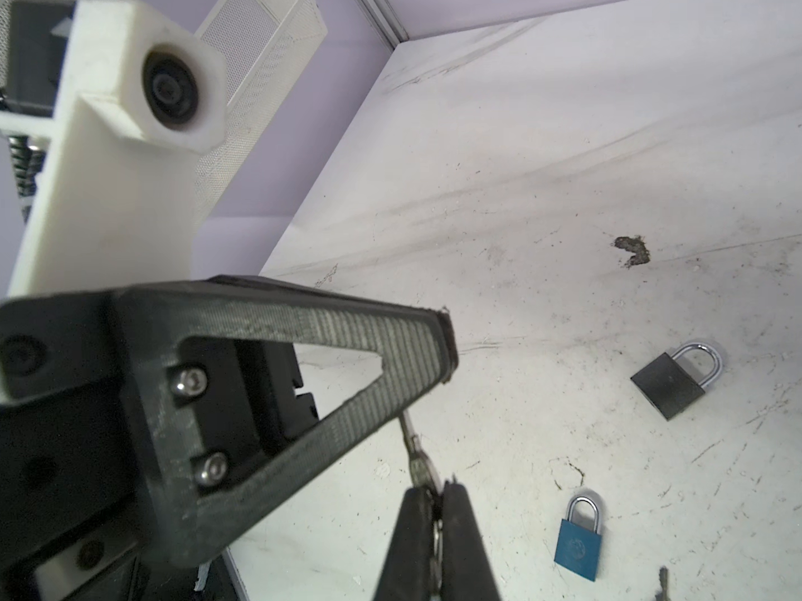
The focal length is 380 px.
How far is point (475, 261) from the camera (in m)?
0.384
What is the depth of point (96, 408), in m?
0.092
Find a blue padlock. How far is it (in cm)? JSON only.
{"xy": [577, 555], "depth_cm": 23.2}
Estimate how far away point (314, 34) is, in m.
0.491
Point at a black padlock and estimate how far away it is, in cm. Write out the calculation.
Pixel: (666, 383)
Edges: (648, 400), (715, 349)
Size in pixels = √((715 - 648)² + (400 - 349)²) = 84 px
Physical size ≈ 5.2 cm
Distance = focal length · physical size / size in pixels = 380 · 5.2 / 84 = 23.5 cm
